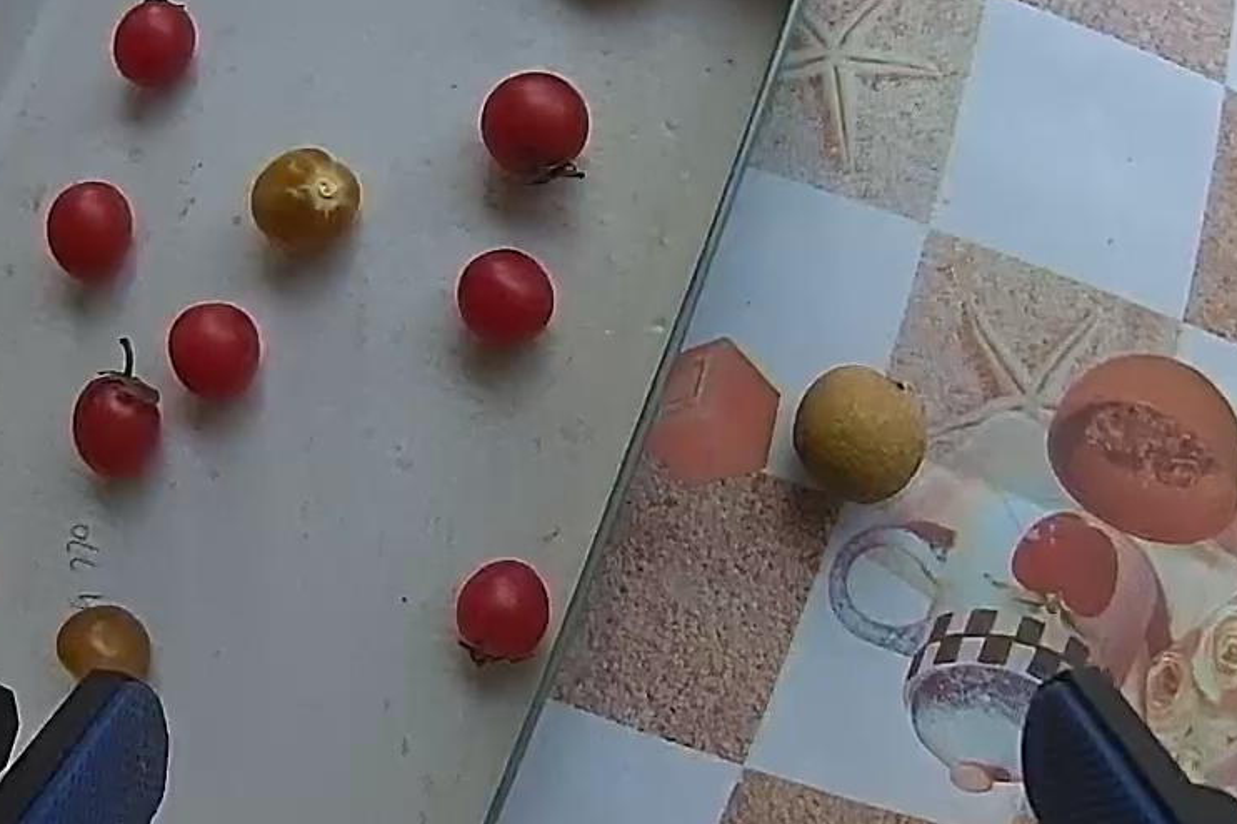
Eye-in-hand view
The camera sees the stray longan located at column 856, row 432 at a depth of 19.6 cm.
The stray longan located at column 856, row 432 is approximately 2.7 cm in width.
